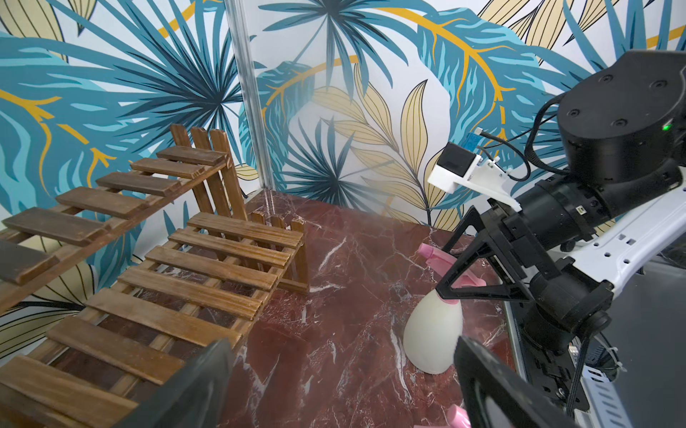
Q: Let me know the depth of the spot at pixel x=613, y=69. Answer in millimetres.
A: around 174 millimetres
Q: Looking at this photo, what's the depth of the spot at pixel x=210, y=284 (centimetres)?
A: around 32.9 centimetres
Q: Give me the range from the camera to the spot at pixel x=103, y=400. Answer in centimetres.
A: around 21.9 centimetres
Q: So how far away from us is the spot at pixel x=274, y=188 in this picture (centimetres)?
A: around 89.5 centimetres
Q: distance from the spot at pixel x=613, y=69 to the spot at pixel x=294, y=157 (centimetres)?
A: around 72.8 centimetres
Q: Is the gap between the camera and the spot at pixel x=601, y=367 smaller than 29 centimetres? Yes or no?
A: no
